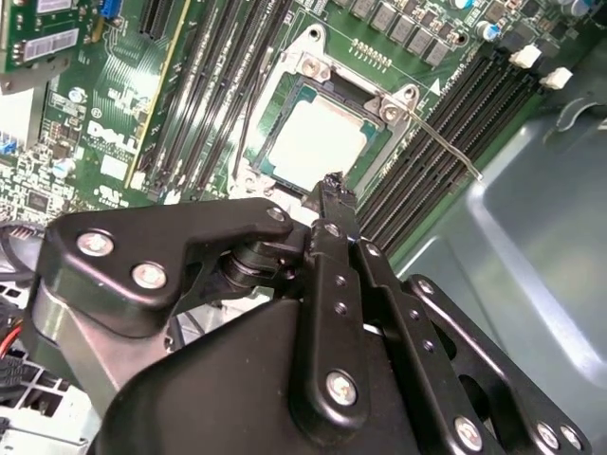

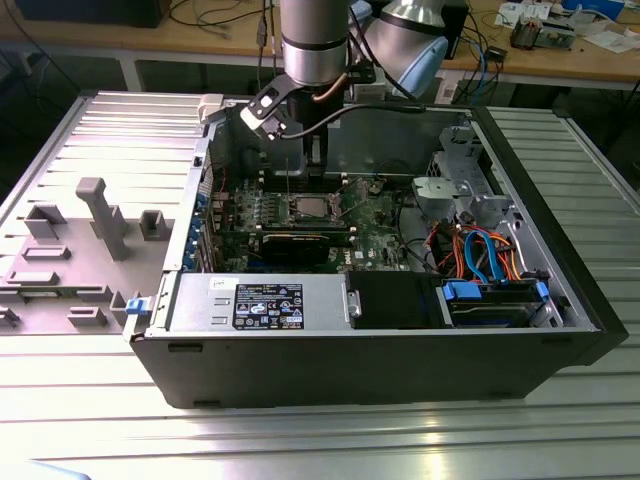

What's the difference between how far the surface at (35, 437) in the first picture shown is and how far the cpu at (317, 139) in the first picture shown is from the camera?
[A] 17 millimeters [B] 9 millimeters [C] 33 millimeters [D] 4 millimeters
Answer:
[C]
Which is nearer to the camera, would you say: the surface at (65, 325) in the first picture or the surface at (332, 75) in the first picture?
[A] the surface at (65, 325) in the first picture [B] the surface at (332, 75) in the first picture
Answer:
[A]
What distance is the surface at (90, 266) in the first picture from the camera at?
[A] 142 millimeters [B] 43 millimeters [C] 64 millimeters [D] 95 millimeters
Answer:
[C]
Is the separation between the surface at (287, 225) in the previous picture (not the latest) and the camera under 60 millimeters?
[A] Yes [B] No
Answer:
[B]
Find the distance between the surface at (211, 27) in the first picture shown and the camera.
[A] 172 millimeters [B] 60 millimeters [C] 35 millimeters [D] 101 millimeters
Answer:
[A]
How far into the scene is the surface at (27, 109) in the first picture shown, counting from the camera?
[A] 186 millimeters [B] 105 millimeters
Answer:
[A]
